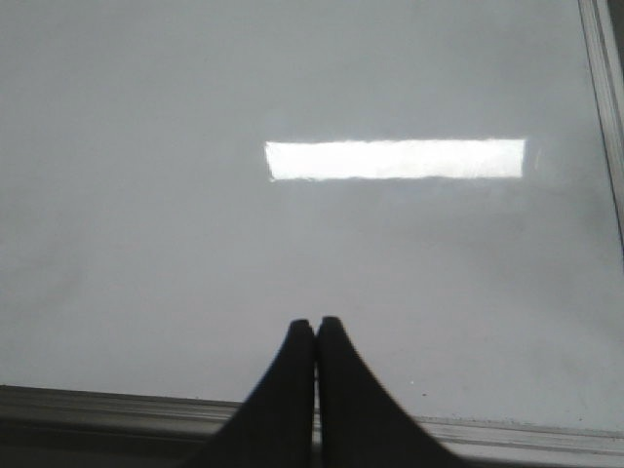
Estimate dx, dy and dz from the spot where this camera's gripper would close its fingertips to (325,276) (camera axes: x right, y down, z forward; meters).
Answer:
(0.005, 0.000, 0.172)

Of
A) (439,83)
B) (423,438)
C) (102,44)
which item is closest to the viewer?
(423,438)

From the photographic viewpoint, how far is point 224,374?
275 mm

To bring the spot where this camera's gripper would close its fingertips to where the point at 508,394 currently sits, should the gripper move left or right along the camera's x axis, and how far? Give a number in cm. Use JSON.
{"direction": "right", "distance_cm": 10.2}

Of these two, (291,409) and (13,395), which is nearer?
(291,409)

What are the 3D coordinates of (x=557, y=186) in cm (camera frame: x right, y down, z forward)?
(14.9, -2.3, 29.6)

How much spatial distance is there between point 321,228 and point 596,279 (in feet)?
0.53

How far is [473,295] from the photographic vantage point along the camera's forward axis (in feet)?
0.91

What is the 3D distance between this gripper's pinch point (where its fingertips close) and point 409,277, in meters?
0.18

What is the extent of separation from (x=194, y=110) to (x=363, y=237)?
15.1 centimetres

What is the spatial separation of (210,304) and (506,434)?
0.585 feet

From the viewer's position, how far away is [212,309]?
0.946 feet

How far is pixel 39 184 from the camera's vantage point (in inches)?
12.94

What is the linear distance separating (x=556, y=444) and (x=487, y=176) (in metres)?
0.15

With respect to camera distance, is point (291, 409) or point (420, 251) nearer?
point (291, 409)

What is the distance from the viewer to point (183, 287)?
0.29 meters

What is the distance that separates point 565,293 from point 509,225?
49mm

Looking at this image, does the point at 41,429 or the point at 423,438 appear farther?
the point at 41,429

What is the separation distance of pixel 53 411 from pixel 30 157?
173 mm

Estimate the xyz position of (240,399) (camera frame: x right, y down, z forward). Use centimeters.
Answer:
(-4.3, 9.9, 27.0)

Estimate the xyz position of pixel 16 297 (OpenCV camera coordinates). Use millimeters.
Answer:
(-188, 46, 302)

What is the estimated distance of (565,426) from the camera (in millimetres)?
250

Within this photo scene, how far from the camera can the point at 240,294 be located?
0.951 ft

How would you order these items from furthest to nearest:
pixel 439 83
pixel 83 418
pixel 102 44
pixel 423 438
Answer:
pixel 102 44 → pixel 439 83 → pixel 83 418 → pixel 423 438

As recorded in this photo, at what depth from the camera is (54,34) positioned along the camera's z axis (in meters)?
0.37

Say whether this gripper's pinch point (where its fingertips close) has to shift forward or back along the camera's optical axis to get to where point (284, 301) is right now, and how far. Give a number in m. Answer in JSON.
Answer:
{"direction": "forward", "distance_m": 0.169}

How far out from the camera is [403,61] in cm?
33.8
